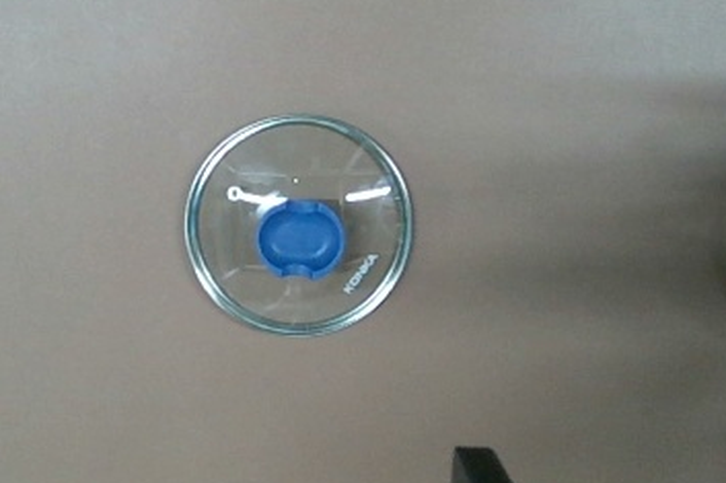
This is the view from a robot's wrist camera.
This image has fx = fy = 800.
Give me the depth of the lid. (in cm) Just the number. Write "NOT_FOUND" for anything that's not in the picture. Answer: 54.3
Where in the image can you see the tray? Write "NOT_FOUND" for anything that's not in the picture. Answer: NOT_FOUND
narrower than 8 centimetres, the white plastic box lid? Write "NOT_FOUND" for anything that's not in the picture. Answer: NOT_FOUND
